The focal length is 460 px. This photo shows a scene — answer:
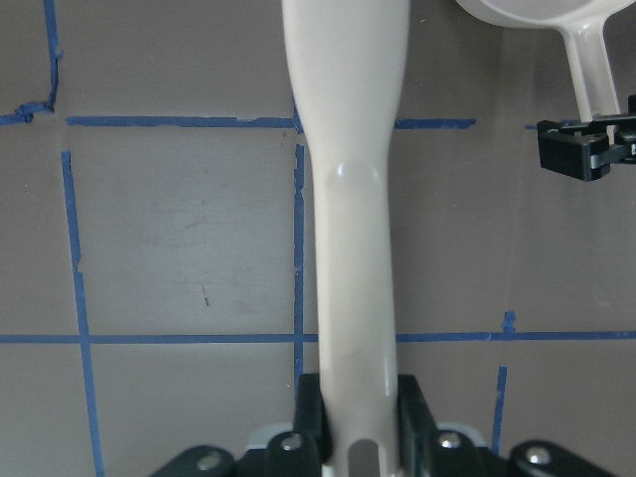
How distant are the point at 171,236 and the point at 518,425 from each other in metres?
0.467

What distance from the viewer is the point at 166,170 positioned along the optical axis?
48.0 cm

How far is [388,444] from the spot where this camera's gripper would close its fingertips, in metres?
0.023

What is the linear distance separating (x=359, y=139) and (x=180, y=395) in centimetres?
48.1

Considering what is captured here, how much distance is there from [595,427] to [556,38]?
0.457 meters

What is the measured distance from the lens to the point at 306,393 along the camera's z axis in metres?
0.142

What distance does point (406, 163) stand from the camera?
0.486 metres

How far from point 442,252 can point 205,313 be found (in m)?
0.272

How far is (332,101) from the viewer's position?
141mm

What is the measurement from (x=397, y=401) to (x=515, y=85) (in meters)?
0.428

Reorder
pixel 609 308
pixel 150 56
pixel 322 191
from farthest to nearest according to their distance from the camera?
pixel 609 308
pixel 150 56
pixel 322 191

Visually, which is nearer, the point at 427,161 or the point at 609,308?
the point at 427,161

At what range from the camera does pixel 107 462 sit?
55.3cm

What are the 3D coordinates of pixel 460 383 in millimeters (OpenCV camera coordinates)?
(165, 169, 544)

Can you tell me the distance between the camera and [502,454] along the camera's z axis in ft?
1.863

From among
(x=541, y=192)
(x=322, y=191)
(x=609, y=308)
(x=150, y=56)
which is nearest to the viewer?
(x=322, y=191)

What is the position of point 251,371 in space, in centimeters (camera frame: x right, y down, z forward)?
(-8.0, 15.1, 53.3)

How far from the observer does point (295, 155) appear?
18.94 inches

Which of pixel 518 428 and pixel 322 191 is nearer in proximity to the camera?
pixel 322 191

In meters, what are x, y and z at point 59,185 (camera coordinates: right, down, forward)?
(-0.273, -0.057, 0.480)

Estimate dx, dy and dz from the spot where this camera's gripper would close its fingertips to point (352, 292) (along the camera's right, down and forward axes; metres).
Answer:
(-0.003, -0.042, -0.021)

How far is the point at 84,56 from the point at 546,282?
542 millimetres

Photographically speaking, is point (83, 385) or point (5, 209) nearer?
point (5, 209)

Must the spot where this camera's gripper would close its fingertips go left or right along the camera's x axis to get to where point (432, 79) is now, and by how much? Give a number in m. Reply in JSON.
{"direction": "right", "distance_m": 0.101}

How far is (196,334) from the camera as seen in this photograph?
521mm

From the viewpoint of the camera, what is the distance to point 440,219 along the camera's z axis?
500 mm

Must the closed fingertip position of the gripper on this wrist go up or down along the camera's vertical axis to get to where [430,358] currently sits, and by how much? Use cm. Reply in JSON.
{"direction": "down", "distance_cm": 8.0}
